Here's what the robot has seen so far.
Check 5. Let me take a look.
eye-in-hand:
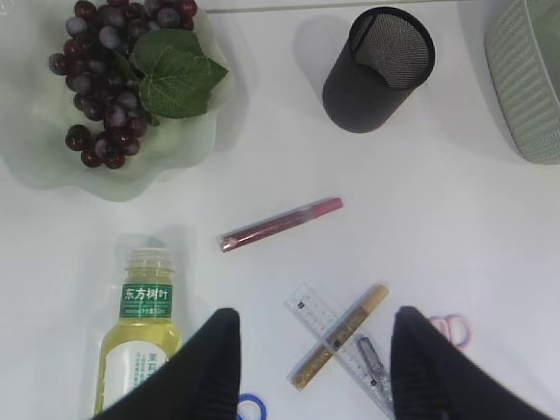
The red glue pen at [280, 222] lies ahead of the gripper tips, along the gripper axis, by 334 millimeters.
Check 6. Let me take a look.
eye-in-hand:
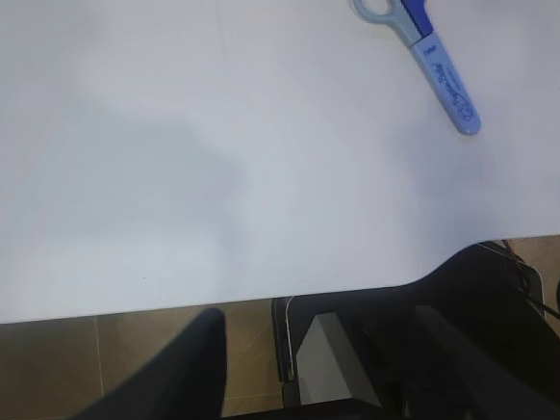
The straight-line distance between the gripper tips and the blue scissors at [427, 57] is 233 millimeters.
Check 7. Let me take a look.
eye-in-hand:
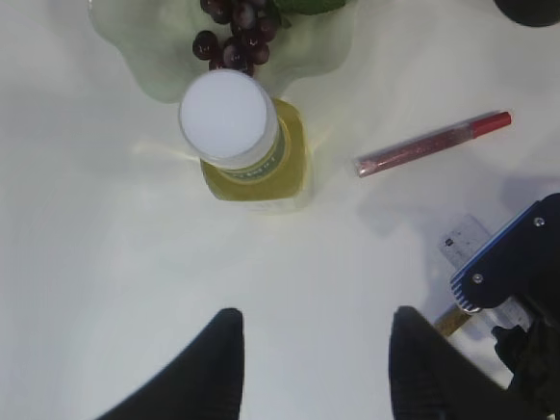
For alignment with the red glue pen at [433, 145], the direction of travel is right.
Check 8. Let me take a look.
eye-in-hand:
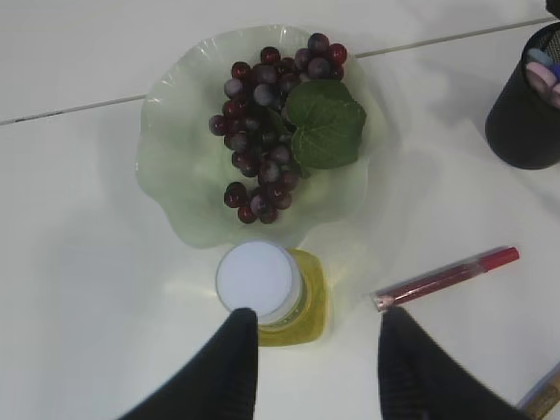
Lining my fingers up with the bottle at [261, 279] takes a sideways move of 25 millimeters to the left.
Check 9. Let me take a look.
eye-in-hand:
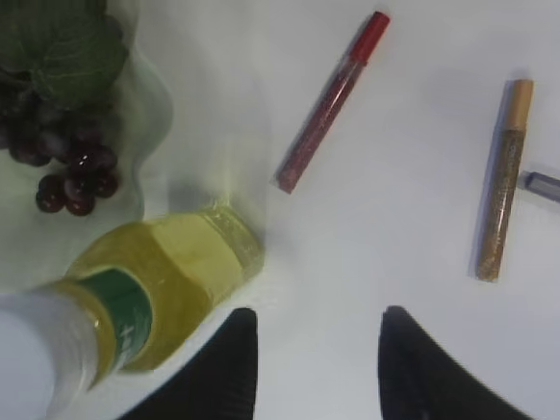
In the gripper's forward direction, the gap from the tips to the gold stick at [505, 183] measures 189 millimeters.
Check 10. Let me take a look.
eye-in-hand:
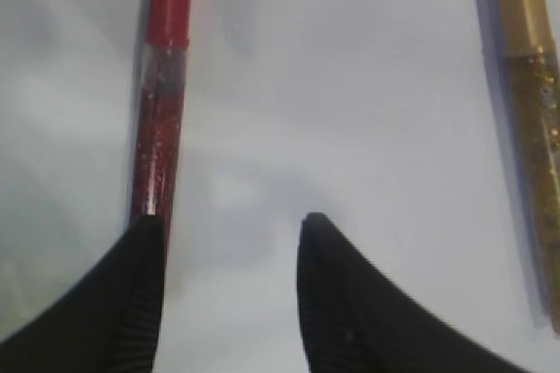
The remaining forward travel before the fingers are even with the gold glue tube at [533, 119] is 50 millimeters.
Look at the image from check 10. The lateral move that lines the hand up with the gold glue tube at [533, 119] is 94 millimeters to the right.
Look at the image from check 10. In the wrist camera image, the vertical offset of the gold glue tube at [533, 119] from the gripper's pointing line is 12 millimeters up.
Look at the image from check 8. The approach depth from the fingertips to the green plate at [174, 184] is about 308 millimeters.
